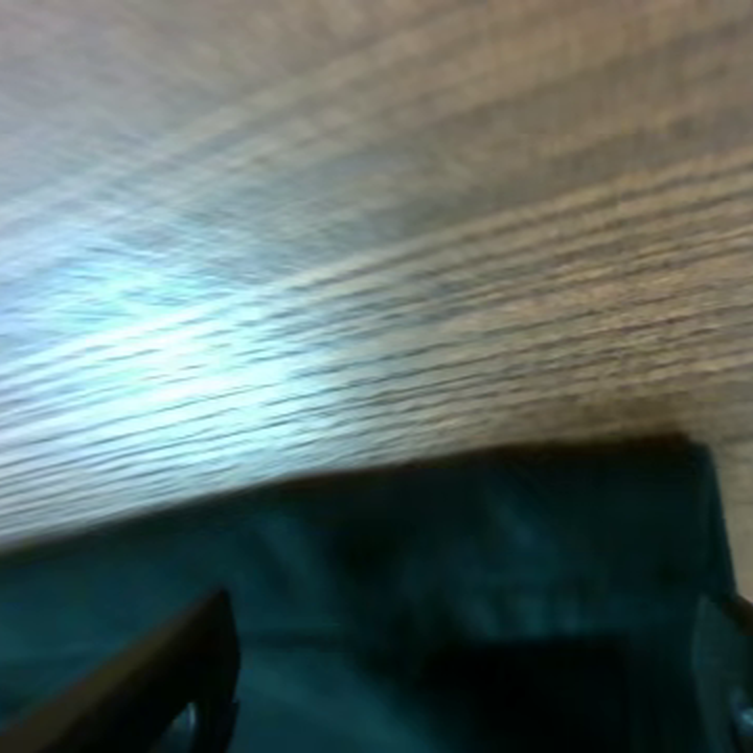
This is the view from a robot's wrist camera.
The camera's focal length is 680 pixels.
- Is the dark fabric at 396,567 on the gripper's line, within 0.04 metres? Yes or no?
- Yes
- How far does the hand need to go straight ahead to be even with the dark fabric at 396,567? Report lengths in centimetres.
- Roughly 2.0 centimetres
